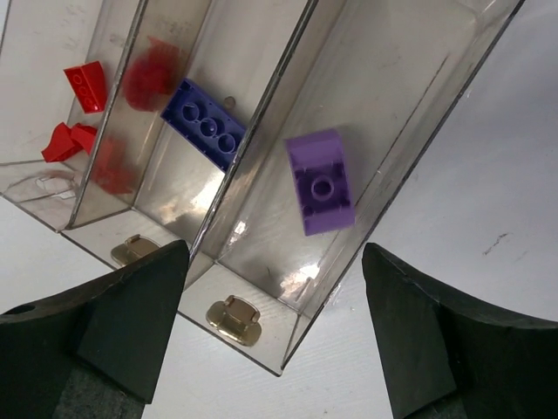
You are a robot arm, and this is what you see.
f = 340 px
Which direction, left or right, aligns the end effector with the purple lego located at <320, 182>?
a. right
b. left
a
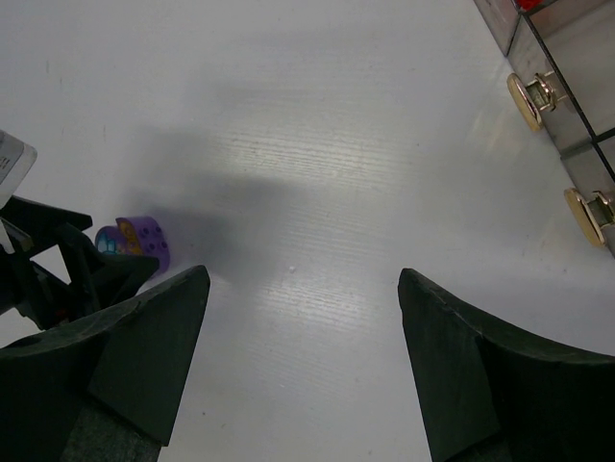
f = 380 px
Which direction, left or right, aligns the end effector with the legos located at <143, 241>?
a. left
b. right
a
